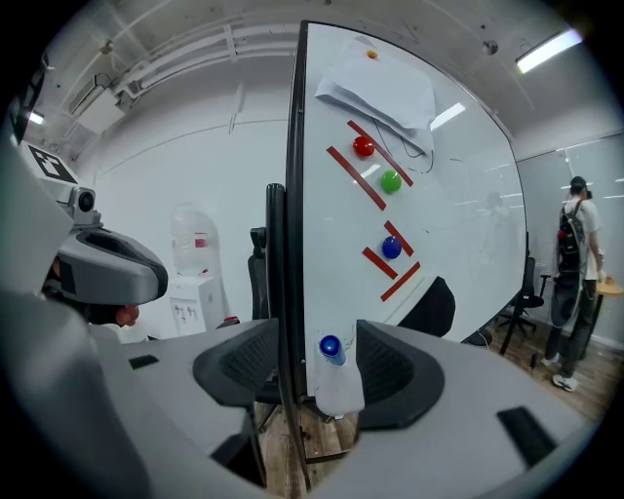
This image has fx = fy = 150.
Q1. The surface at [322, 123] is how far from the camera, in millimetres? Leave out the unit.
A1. 162

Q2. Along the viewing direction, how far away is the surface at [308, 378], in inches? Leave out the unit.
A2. 6.8

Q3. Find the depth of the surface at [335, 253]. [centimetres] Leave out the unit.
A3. 17.1

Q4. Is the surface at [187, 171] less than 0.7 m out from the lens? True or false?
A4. false

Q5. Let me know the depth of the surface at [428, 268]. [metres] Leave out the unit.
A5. 0.197

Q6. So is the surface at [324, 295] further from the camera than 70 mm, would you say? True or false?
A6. true

